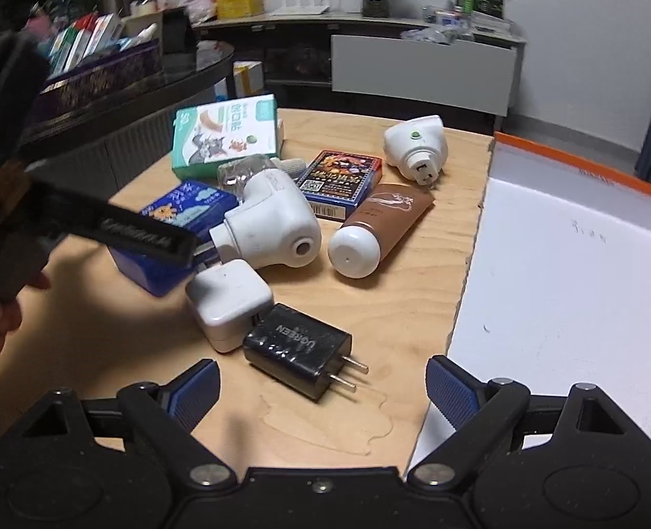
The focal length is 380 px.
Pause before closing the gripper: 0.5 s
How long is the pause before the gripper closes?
The pause before the gripper closes is 0.5 s.
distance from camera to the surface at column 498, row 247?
About 10.5 in
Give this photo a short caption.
Gripper above a cluttered wooden tabletop
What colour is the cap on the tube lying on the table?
The cap on the tube is white.
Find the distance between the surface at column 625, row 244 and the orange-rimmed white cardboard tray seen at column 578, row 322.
About 5.5 in
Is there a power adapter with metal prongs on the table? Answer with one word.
Yes
